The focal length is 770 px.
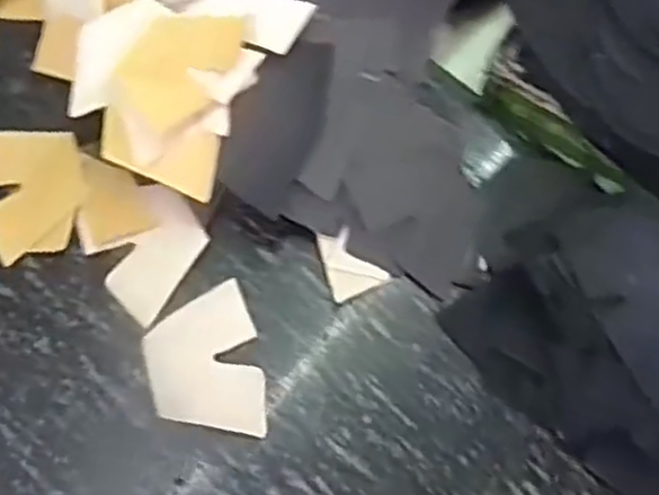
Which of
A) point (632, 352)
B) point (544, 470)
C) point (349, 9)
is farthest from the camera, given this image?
point (349, 9)

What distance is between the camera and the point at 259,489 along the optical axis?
378 mm

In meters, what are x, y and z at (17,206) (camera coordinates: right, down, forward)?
(-0.169, -0.022, 0.424)

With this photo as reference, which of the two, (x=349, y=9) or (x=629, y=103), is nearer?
(x=629, y=103)

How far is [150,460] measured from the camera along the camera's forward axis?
380 mm

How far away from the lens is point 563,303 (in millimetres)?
355

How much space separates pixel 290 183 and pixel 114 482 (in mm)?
173

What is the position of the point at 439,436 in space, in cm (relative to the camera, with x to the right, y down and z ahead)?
(5.6, 9.6, 38.8)

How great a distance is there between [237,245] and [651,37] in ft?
0.781

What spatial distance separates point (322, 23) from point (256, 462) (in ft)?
0.798

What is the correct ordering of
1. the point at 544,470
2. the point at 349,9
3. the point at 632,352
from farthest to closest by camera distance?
the point at 349,9 > the point at 544,470 > the point at 632,352

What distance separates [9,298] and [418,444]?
226 millimetres

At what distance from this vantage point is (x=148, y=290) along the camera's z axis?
0.408m

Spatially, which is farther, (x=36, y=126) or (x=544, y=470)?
(x=36, y=126)

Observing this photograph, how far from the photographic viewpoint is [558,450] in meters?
0.388

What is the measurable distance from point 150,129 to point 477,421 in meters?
0.223

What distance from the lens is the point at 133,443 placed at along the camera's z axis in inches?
15.06

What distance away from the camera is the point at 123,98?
40.5 centimetres

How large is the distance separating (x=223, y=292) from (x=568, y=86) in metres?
0.215

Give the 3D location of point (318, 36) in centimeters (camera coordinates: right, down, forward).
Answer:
(-0.6, -12.0, 44.0)

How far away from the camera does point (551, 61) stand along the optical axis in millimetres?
419

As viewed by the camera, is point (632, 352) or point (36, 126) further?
point (36, 126)

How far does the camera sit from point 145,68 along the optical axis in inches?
16.09
